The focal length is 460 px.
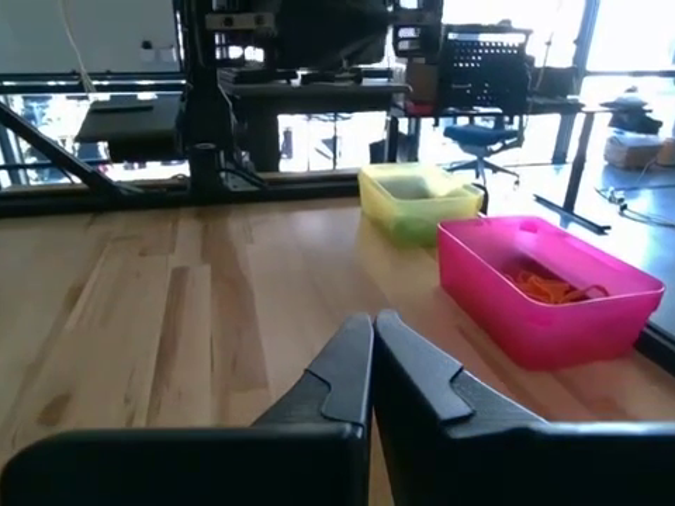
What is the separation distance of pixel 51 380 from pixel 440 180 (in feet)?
1.890

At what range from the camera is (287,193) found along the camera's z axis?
2.519 feet

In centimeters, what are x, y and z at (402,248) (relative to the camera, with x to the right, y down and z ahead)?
(8.5, -0.6, 59.3)

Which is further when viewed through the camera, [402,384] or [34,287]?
[34,287]

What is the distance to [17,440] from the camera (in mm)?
296

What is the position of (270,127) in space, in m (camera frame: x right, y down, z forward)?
(-0.178, -0.336, 1.218)

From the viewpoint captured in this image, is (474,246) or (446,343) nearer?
(446,343)

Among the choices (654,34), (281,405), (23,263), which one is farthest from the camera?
(654,34)

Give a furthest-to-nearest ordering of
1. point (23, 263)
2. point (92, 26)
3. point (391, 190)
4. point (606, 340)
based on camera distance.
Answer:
point (92, 26)
point (391, 190)
point (23, 263)
point (606, 340)

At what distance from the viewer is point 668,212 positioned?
125.93 inches

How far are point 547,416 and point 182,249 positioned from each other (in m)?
0.444

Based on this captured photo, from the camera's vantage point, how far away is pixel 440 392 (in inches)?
2.62

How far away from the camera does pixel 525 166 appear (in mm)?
3945

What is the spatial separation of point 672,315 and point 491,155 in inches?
73.85

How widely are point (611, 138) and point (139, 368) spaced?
473.2 centimetres

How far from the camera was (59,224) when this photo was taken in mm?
649

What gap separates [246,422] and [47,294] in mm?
292

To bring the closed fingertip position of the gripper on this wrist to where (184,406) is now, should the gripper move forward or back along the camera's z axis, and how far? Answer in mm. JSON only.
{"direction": "forward", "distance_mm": 218}

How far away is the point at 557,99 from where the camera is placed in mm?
2853

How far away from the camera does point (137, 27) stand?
275.4 centimetres

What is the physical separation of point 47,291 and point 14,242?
17.5cm

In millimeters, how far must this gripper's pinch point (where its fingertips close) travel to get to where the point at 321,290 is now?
380

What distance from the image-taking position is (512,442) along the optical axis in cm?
4.2

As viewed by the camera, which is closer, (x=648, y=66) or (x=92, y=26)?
(x=92, y=26)

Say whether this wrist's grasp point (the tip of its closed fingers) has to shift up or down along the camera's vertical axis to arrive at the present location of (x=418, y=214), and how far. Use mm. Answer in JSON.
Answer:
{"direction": "up", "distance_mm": 67}

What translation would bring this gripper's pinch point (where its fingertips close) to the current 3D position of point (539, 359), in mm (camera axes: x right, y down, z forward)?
(151, 66, 255)

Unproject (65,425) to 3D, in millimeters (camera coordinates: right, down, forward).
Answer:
(-186, 118, 308)
